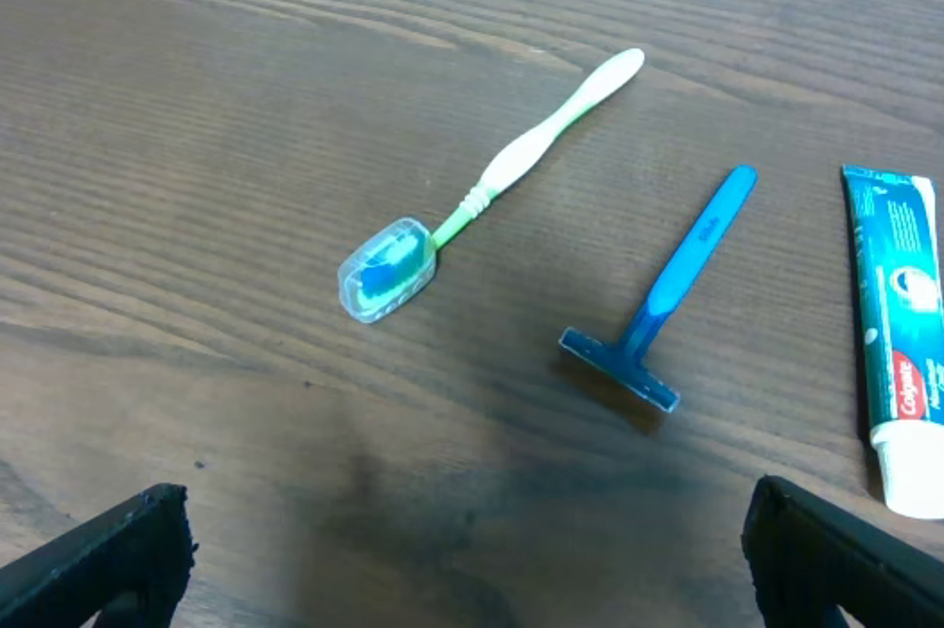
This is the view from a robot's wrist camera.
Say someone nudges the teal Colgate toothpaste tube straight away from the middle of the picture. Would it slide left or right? right
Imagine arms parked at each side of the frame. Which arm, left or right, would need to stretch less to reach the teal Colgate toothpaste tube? right
